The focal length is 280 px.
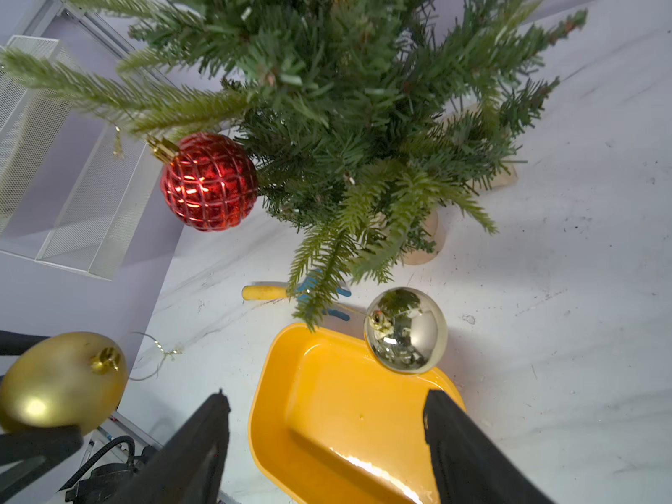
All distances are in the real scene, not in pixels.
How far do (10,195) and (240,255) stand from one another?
357 millimetres

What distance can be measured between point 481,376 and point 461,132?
0.835 ft

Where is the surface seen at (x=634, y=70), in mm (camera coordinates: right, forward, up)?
(360, 353, 204)

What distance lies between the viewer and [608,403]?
27.0 cm

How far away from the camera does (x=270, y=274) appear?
530 mm

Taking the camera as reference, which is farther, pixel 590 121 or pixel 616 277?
pixel 590 121

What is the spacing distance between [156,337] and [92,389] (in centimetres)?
55.5

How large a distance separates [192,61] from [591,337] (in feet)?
1.323

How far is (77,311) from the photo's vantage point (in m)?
0.588

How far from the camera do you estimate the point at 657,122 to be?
0.324 m

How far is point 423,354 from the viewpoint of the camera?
0.209 metres

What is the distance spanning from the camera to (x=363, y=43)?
11.4 centimetres

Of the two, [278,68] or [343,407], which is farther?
[343,407]

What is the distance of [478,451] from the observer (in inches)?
2.73

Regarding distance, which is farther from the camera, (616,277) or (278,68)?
(616,277)

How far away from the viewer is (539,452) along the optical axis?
279 mm

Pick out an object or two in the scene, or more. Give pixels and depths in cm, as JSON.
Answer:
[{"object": "matte gold ornament", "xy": [61, 384], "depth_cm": 15.2}, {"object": "red faceted ornament", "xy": [208, 181], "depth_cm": 15.7}]

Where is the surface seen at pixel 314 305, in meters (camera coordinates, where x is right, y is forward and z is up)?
(-0.011, 0.138, -0.024)
